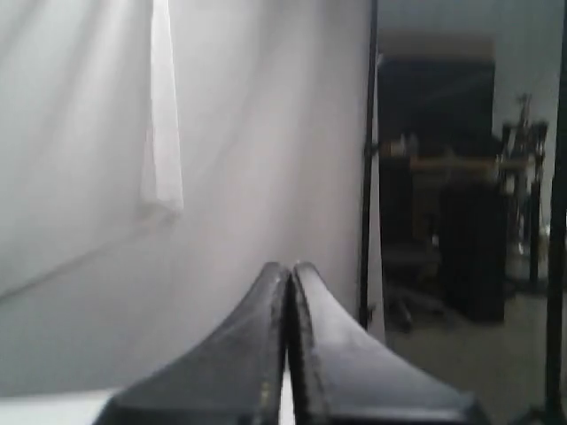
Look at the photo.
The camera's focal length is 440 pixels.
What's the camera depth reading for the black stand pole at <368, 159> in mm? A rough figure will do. approximately 1063 mm
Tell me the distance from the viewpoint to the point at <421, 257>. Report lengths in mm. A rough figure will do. approximately 3101 mm
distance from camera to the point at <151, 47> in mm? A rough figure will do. approximately 958 mm
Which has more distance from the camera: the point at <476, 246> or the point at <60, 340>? the point at <476, 246>
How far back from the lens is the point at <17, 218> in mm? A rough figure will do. approximately 956 mm
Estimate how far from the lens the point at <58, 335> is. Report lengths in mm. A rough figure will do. approximately 1007 mm
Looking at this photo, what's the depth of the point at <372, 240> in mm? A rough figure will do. approximately 1083 mm
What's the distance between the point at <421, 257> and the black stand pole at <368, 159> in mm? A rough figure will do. approximately 2243 mm
